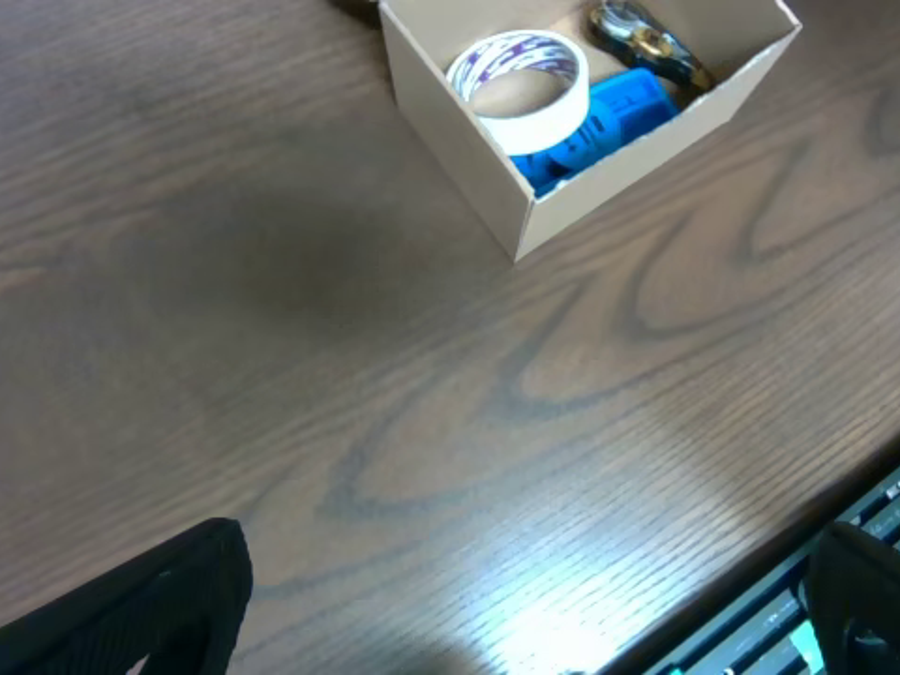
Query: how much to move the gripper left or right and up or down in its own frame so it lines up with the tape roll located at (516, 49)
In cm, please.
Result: left: 0.7cm and up: 6.7cm
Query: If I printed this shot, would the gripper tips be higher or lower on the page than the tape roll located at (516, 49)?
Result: lower
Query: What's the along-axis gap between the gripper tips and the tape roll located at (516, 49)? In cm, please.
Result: 37.9cm
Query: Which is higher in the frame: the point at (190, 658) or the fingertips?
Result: the fingertips
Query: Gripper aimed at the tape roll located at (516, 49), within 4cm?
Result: no
